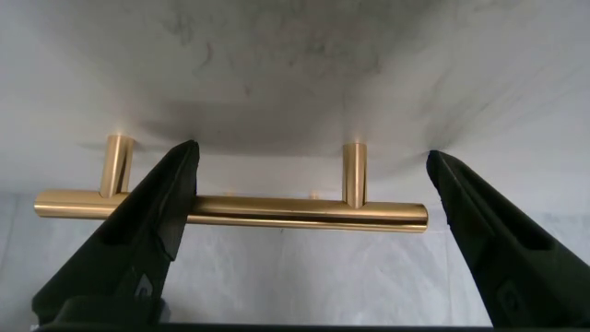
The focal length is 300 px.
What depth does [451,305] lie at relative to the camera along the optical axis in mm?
474

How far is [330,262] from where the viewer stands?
0.480m

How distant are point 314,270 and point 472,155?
35.4 cm

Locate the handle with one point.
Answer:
[230, 209]

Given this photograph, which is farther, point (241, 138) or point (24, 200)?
point (24, 200)

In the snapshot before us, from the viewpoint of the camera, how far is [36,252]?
0.488 meters

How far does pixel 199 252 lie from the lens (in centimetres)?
48.3

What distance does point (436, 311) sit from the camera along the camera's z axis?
474 mm

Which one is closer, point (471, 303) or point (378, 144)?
point (378, 144)

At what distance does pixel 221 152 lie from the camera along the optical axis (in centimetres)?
18.9

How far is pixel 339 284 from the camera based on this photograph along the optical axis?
477 millimetres

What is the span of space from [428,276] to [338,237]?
154 mm

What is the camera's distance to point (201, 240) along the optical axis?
485 millimetres

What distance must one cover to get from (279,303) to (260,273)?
0.056 metres

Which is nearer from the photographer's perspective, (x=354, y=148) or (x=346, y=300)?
(x=354, y=148)

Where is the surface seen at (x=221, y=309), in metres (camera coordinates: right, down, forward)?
(-0.114, 0.229, 0.478)

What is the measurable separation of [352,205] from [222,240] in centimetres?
37.8

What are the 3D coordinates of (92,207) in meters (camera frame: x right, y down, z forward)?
(-0.097, 0.021, 0.145)
